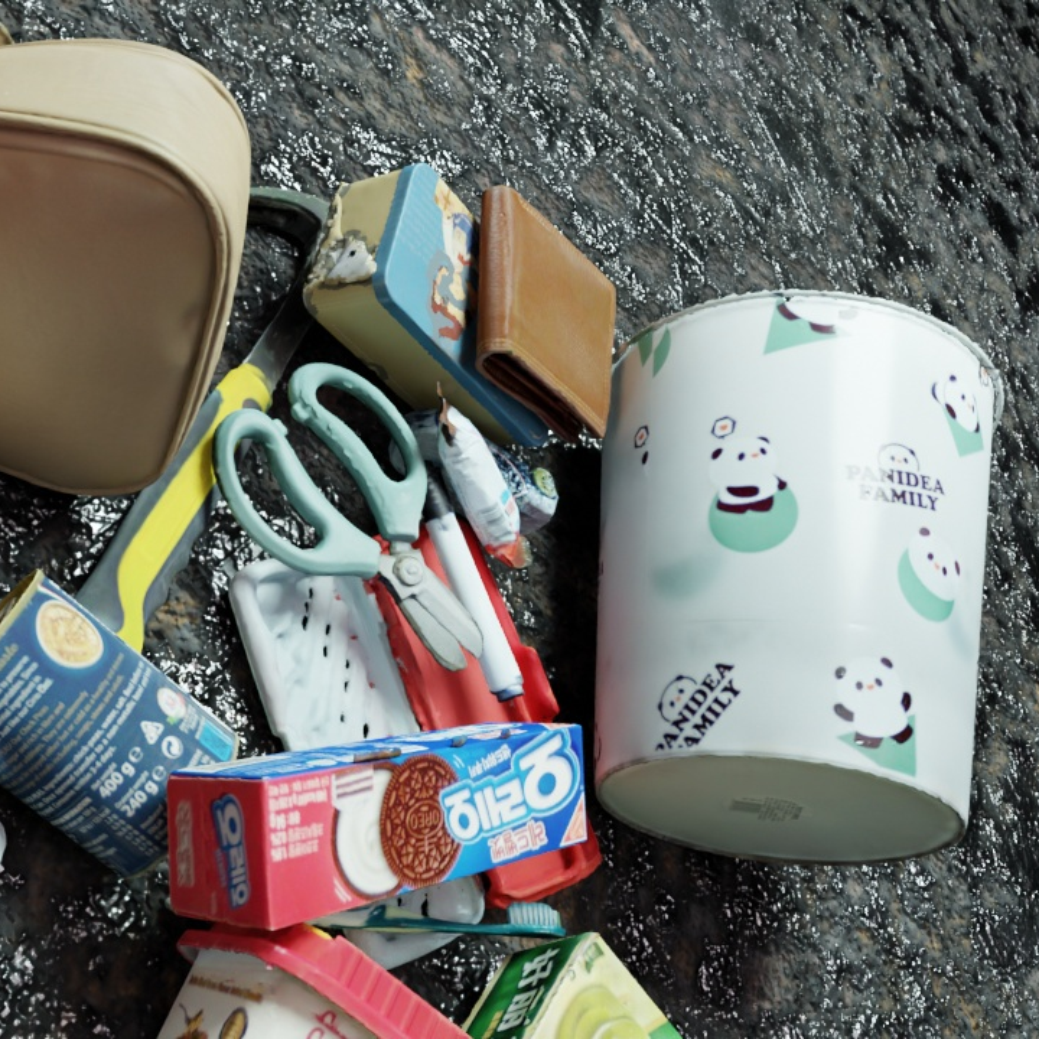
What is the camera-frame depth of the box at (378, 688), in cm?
66.1
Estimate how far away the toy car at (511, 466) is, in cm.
73.9
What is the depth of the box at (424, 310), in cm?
72.6
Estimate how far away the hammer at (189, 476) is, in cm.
67.0
